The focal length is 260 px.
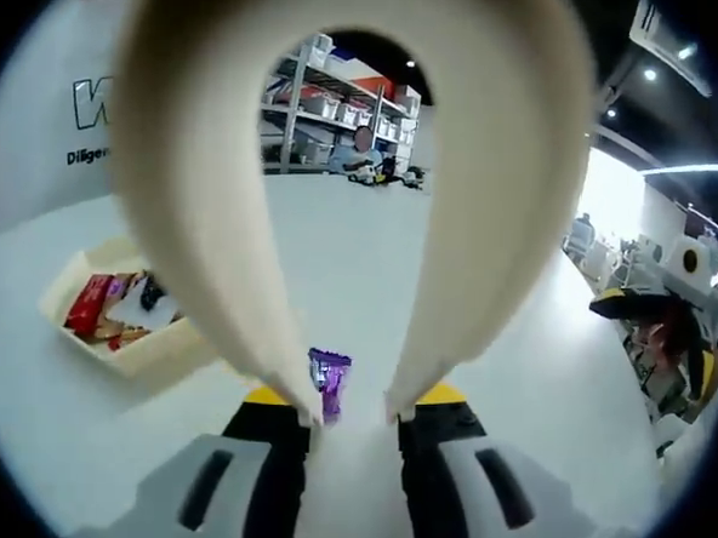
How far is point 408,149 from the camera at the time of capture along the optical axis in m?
4.376

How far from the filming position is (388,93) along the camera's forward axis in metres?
3.862

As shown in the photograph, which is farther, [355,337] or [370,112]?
[370,112]

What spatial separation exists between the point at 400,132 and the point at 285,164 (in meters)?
2.544

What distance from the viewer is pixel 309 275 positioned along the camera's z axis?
264 mm

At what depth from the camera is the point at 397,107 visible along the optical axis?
3.405 meters

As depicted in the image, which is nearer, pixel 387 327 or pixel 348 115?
pixel 387 327

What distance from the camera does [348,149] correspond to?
2276mm

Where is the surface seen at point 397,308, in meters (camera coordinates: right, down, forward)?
(0.036, 0.037, 0.237)

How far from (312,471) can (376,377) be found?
0.255 feet

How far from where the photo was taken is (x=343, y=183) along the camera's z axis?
1.000m

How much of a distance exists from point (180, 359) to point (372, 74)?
4697 mm

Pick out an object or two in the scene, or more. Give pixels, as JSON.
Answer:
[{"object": "purple-wrapped candy", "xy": [328, 381]}, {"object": "cream container", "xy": [118, 342]}]

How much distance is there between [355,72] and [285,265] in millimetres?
4148

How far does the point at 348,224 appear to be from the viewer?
1.528 ft

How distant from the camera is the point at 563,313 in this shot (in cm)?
28.3

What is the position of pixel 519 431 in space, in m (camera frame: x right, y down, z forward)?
(0.106, 0.107, 0.118)

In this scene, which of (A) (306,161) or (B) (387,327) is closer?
(B) (387,327)
